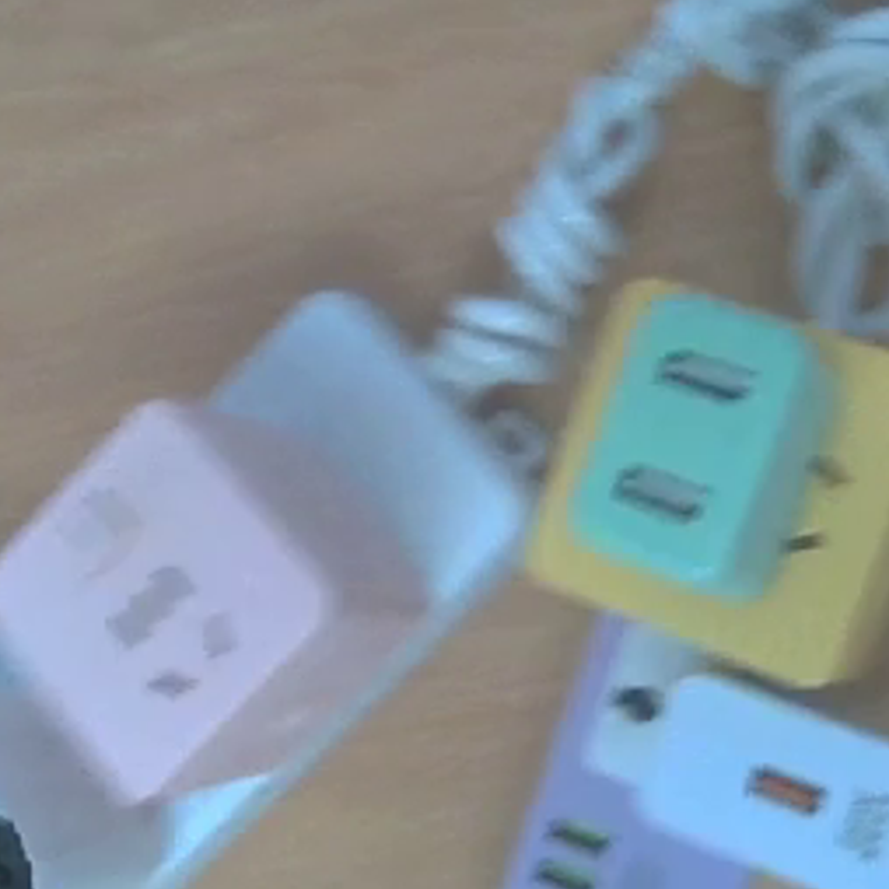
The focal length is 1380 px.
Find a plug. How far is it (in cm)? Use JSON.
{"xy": [204, 596], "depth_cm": 26.5}
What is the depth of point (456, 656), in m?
0.343
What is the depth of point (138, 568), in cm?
27.0
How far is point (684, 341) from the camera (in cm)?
20.0
